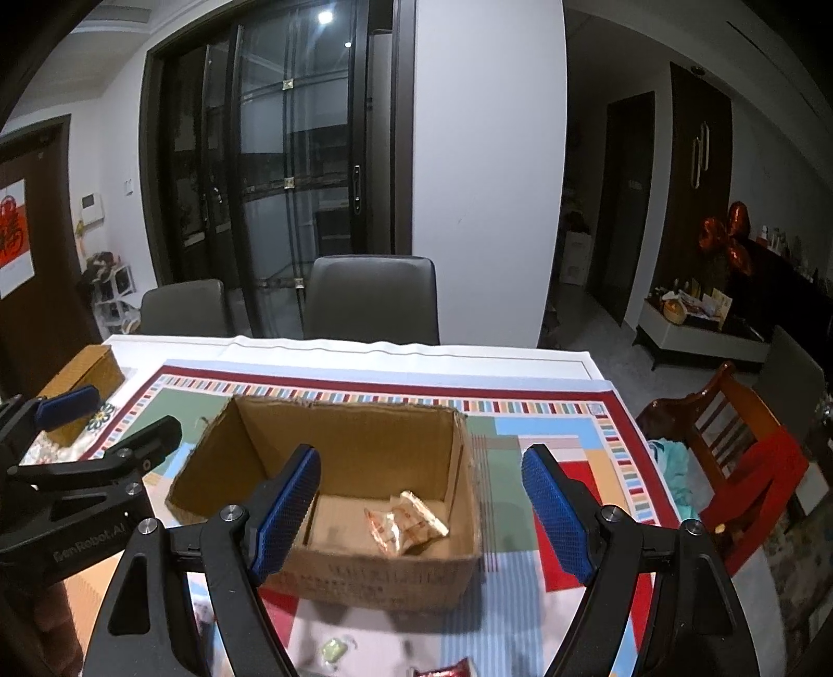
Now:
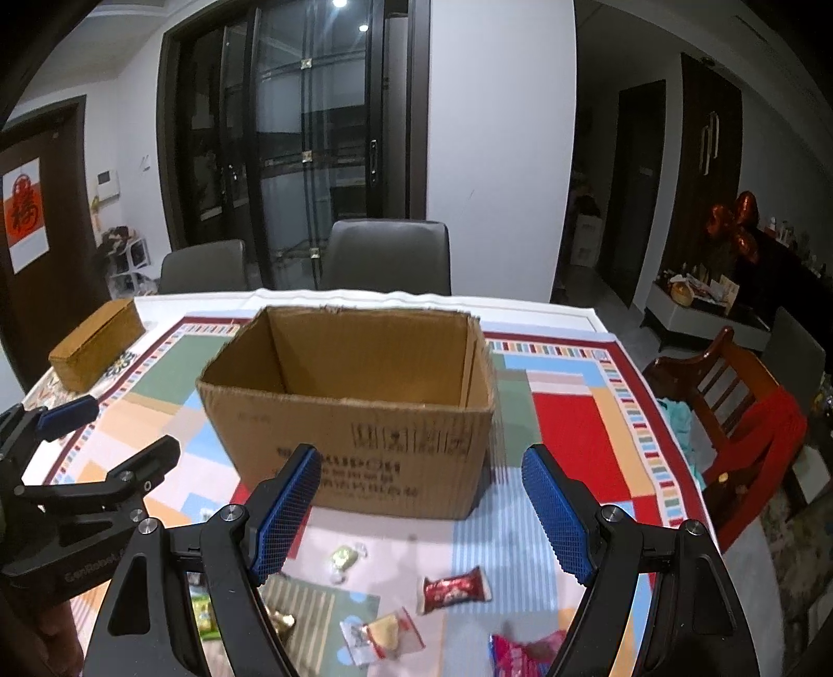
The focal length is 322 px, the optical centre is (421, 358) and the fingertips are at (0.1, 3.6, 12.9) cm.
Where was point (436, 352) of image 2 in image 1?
[419, 444]
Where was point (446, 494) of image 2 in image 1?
[435, 590]
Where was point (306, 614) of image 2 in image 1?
out of view
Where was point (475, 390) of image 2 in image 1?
[462, 488]
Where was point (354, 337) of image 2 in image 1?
[331, 428]
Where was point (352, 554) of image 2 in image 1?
[341, 646]
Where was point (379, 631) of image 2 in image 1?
out of view
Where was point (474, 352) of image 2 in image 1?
[460, 454]
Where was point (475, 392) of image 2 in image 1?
[462, 490]
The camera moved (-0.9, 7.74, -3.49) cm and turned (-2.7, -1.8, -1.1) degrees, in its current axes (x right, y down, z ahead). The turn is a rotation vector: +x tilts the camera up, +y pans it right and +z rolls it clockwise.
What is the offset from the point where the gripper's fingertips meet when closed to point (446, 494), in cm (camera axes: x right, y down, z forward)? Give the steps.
Same point in image 1: (435, 590)
Lens distortion: too large to triangulate
Estimated depth ≈ 25.4 cm
Right of the camera ≈ 2.2 cm
Down from the camera ≈ 11.5 cm
From the fingertips = (right, down, depth) − fingertips = (2.2, 11.5, 25.4) − (0.1, 3.6, 12.9) = (2.1, 7.9, 12.5) cm
Between the fingers? no
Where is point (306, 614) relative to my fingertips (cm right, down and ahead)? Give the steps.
Same point in image 1: out of view, so can't triangulate
Estimated depth ≈ 20.1 cm
Right of the camera ≈ -10.0 cm
Down from the camera ≈ 22.3 cm
From the fingertips = (right, down, depth) − fingertips = (-10.0, 22.3, 20.1) − (0.1, 3.6, 12.9) = (-10.1, 18.7, 7.2) cm
Between the fingers? no
